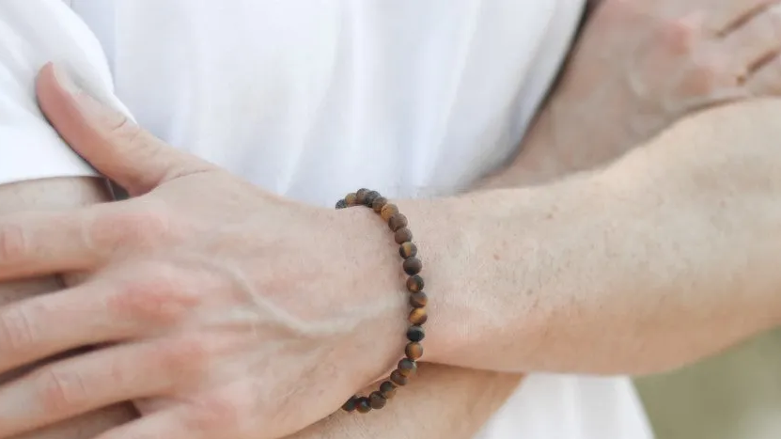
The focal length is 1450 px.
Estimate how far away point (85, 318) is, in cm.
40.3
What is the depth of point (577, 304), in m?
0.49
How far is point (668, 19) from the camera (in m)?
0.55
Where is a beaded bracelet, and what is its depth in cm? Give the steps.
Pixel: (414, 299)
Opposite edges: (392, 203), (396, 393)
Size in the image = sqrt((396 - 392)**2 + (393 - 203)**2) = 190 px
True size ~ 6.0 cm
Distance = focal length * true size / size in the image = 1450 * 6.0 / 190 = 45.8 cm
